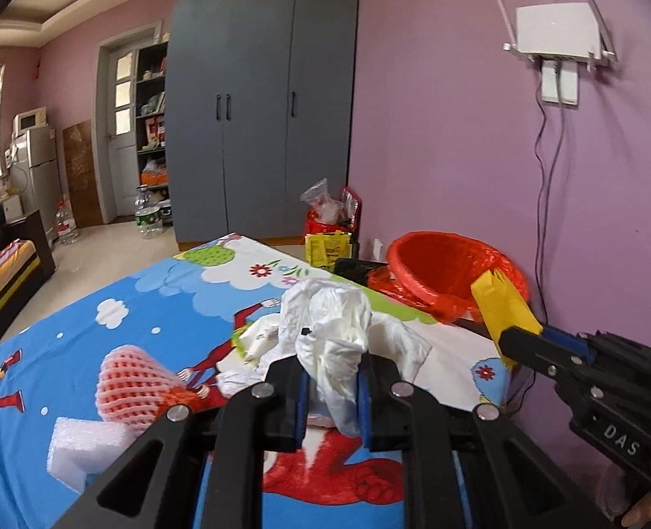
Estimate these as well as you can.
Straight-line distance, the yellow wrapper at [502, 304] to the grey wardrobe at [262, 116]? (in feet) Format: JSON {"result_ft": 6}
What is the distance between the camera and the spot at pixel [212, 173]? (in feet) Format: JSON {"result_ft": 5}
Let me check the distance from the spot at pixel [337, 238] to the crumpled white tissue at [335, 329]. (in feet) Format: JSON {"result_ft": 4}
